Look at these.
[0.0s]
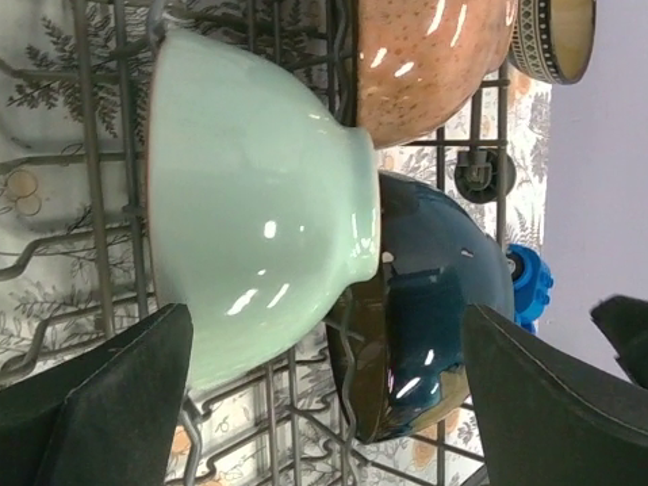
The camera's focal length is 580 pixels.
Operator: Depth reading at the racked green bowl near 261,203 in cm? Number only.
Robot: 15.8
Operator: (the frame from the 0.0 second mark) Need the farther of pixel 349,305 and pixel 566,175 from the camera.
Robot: pixel 566,175
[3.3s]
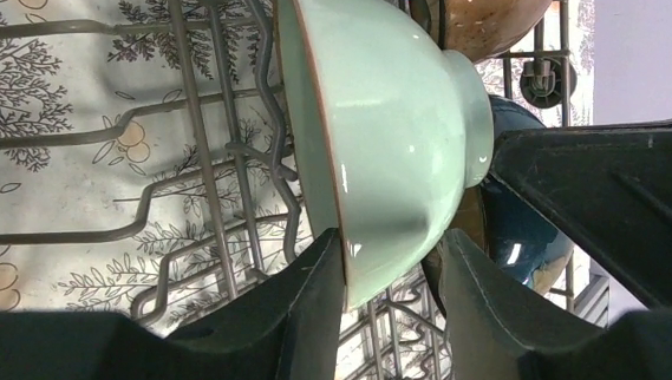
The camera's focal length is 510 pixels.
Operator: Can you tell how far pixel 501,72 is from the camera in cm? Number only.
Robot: 39.2
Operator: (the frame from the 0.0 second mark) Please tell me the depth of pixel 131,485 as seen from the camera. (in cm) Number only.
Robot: 10.6
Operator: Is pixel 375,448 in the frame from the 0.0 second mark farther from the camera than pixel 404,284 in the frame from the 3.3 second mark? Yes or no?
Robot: Yes.
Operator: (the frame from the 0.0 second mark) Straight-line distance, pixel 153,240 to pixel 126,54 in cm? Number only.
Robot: 10.3
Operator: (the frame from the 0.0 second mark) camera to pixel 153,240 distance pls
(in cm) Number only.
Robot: 14.6
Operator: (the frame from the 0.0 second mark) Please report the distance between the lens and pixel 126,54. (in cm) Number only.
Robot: 21.6
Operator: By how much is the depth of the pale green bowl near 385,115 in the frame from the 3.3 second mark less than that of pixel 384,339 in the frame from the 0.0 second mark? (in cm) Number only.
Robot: 7.9
